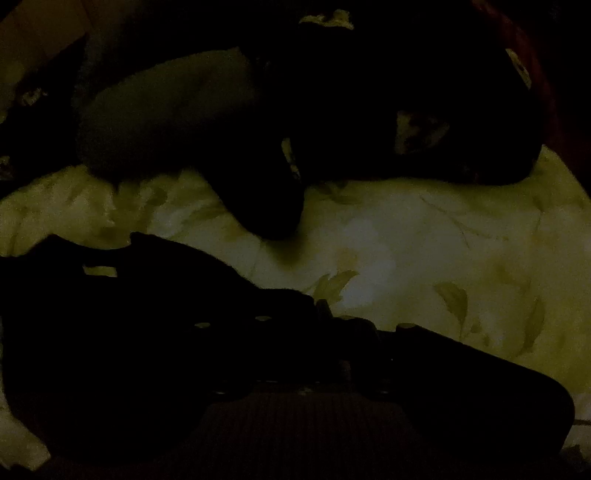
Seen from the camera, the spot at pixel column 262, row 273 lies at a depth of 19.0 cm.
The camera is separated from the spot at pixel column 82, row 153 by 22.2 cm.
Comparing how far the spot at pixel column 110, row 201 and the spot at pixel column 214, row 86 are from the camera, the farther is the spot at pixel column 110, row 201.
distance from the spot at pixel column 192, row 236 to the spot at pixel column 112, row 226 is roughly 10.6 cm
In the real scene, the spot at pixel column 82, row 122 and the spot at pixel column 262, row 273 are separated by 26.4 cm, point to point.
